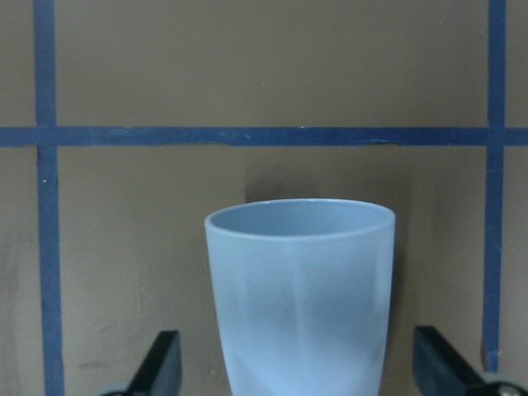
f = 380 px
[request] In the hand cam, gripper up or down to aim squarely at the cup seen at [301, 267]? Tell me briefly.
[reply] It has to go up to point at the cup seen at [301, 267].
